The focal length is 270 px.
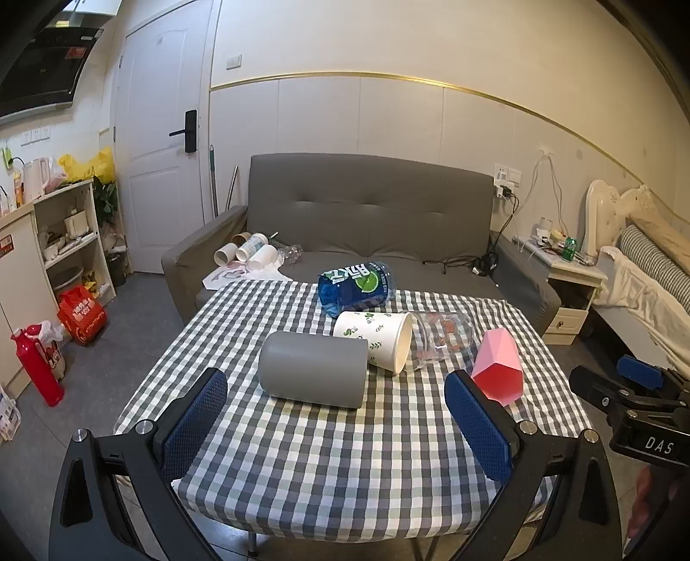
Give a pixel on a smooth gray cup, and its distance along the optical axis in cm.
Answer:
(314,373), 23.2 cm

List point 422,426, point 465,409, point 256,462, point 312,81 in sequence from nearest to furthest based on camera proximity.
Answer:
point 465,409
point 256,462
point 422,426
point 312,81

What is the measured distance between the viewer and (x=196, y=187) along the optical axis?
1288mm

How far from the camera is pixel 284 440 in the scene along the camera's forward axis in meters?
0.22

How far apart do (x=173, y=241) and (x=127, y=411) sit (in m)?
1.58

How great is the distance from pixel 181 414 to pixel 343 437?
19.5cm

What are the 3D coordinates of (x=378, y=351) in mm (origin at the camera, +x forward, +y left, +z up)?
(280, -48, -60)

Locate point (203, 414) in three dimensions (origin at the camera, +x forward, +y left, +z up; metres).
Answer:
(0.082, 0.048, -0.044)

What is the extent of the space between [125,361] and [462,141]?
6.277ft

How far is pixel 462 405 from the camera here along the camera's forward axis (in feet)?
0.29

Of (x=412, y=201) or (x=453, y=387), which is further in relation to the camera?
(x=412, y=201)

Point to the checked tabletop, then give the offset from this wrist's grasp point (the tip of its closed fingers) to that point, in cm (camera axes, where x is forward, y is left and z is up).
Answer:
[345, 453], offset (8.3, -1.0, -11.1)

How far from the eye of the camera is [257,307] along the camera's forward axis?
1.388 ft

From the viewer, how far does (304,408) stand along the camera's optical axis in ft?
0.85

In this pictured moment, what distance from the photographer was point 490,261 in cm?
106.5

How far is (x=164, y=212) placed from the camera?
1384 mm

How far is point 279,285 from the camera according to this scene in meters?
0.48

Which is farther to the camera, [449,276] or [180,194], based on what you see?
[180,194]

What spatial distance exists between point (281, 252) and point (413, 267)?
1.789 feet
